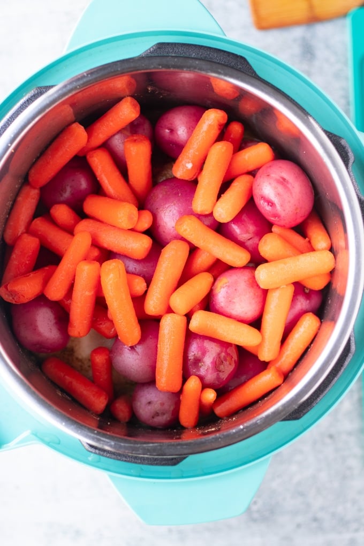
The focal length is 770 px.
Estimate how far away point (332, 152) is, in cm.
43.2
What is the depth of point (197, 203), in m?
0.47
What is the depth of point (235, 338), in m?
0.47
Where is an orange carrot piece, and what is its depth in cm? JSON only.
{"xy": [119, 301], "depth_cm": 46.5}
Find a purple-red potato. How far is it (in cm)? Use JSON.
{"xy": [172, 208], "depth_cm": 48.2}
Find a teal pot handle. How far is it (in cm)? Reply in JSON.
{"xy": [192, 495], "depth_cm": 49.8}
